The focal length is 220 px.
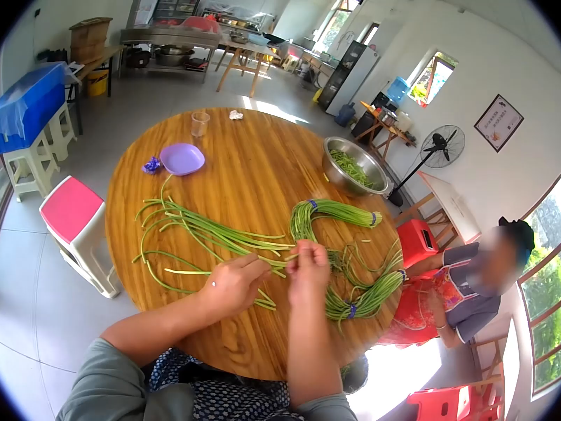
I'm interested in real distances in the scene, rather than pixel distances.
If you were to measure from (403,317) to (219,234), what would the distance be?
0.90 metres

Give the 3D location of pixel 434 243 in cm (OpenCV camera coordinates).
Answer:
(122.2, 25.8, 138.3)

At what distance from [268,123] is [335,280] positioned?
75.1 cm

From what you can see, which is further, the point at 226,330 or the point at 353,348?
the point at 353,348

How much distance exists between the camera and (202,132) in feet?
2.42

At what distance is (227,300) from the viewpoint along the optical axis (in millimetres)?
295

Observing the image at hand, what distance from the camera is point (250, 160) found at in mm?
742

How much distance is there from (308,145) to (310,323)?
2.678ft

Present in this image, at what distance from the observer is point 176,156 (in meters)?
0.59

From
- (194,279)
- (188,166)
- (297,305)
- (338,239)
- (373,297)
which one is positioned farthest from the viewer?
(338,239)

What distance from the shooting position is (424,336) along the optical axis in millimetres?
691

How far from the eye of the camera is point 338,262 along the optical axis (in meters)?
0.60

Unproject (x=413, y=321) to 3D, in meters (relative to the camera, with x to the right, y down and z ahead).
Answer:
(0.613, 0.507, 0.758)

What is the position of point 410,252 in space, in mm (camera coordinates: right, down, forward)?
(891, 285, 1263)

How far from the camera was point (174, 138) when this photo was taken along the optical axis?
2.167 feet

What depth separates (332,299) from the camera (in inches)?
18.66

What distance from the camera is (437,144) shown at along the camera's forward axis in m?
2.23

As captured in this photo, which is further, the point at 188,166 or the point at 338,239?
the point at 338,239

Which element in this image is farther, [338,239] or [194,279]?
[338,239]

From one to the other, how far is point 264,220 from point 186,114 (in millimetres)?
576

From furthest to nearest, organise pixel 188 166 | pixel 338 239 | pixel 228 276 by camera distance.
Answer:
1. pixel 338 239
2. pixel 188 166
3. pixel 228 276

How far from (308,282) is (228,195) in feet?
1.18

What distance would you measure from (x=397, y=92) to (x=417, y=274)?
351.9 cm
